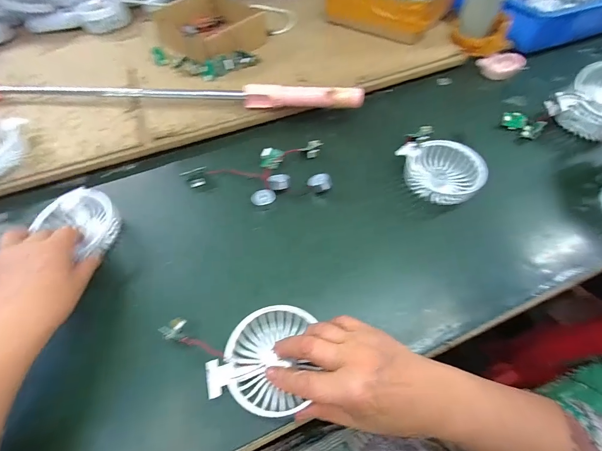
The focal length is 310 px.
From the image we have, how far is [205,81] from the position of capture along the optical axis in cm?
50.0

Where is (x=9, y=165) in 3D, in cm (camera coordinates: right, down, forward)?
(-38.4, -8.0, 40.4)

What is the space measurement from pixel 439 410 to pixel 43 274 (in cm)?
35.9

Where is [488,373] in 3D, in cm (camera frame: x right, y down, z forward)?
(54.9, 43.0, 89.7)

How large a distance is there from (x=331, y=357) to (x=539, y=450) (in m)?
0.182

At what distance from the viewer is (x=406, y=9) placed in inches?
19.21

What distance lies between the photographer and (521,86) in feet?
1.602

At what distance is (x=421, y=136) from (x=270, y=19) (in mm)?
374

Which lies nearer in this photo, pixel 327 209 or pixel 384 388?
pixel 384 388

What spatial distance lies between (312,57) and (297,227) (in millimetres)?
338

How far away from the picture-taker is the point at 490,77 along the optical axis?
0.505 metres

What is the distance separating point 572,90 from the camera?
0.411 meters

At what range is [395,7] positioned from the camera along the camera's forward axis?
493 mm

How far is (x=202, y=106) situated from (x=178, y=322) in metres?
0.332

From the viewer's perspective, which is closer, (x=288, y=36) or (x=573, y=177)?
(x=573, y=177)

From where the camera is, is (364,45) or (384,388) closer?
(384,388)

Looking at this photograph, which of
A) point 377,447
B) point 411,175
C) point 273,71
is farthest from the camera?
point 273,71

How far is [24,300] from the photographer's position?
0.850 feet

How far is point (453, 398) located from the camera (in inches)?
10.03

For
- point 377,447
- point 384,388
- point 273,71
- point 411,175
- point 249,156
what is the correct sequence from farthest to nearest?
point 273,71 > point 249,156 > point 411,175 > point 377,447 > point 384,388

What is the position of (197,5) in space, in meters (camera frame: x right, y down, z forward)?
(-0.186, -0.398, 0.547)

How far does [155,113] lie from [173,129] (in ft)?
0.182

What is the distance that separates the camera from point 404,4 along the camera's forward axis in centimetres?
48.6
